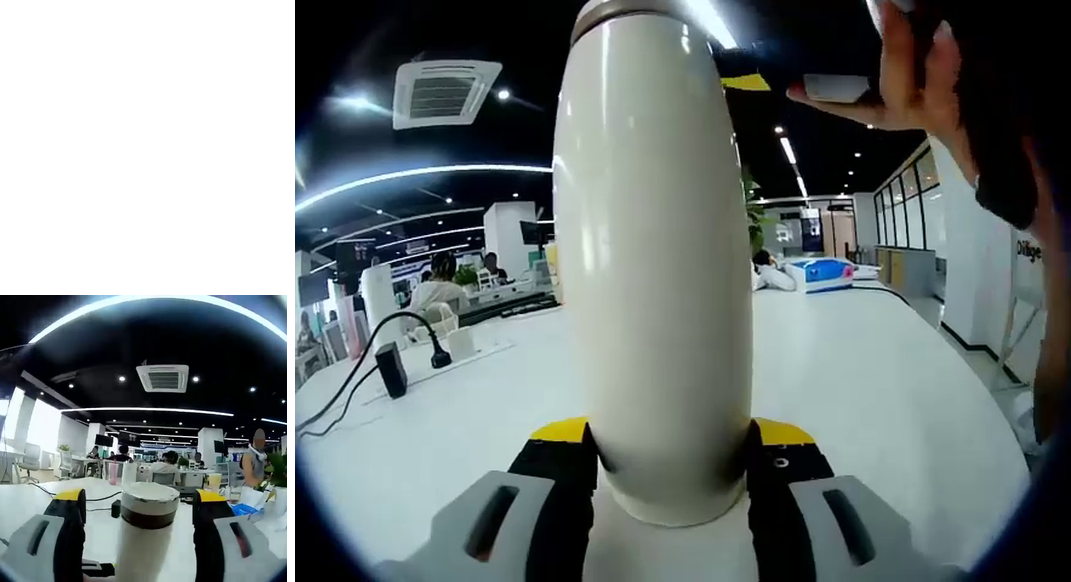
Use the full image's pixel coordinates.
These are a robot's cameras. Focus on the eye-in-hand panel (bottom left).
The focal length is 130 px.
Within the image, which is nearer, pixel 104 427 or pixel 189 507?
pixel 189 507

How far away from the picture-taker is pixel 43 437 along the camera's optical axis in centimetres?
360.9

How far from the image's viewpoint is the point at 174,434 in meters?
5.332

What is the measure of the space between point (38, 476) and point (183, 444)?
17.447 feet

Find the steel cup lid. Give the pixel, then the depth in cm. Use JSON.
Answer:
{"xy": [150, 504], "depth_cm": 10.0}

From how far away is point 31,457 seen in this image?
6.354 feet

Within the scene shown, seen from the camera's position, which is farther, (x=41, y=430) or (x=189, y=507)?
(x=41, y=430)

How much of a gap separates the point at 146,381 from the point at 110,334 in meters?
1.259

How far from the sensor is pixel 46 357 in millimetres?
1873

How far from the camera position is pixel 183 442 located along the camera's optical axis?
5.227 meters

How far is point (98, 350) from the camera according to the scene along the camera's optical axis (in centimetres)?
198.6

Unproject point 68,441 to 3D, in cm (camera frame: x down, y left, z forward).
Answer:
(16.0, 318.3, 470.3)

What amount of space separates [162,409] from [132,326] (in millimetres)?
2836

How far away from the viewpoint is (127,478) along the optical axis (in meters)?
0.795

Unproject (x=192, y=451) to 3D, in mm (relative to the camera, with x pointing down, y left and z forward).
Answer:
(555, -2109, 5101)

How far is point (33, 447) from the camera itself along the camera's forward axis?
2059 mm

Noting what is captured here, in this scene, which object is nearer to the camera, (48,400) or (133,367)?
(133,367)

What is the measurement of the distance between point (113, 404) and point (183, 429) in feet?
10.105
